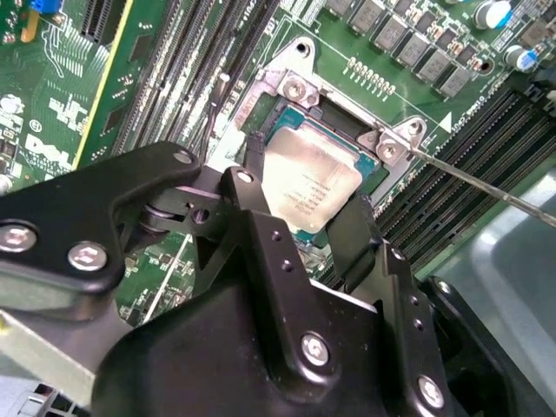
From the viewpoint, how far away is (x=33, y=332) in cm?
5.6

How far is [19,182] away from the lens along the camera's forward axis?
16.6 centimetres

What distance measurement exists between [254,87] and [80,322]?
104 millimetres

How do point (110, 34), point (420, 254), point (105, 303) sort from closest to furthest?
point (105, 303), point (110, 34), point (420, 254)

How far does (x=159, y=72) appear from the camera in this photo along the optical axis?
13.3cm

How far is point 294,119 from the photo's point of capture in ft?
0.451

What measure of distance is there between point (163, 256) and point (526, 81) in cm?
17.9

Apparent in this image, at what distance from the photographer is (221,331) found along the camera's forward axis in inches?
2.48

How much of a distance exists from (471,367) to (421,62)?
0.102m

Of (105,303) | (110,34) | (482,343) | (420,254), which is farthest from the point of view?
(420,254)

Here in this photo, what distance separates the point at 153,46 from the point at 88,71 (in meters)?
0.032

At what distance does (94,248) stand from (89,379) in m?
0.022

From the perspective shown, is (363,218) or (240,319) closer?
(240,319)

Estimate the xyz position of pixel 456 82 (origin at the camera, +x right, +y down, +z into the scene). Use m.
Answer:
(0.067, -0.047, 0.127)

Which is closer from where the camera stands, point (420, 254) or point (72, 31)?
point (72, 31)

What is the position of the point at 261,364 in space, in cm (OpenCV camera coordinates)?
(-0.3, 2.8, 6.1)

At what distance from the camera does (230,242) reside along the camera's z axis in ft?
0.295

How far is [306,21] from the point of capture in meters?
0.123

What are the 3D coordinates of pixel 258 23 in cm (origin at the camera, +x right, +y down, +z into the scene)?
(-0.7, -6.6, 12.3)

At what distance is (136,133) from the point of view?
0.476ft

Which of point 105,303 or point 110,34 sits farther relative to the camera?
point 110,34

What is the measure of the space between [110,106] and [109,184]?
0.054m

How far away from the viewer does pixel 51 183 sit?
7.2cm
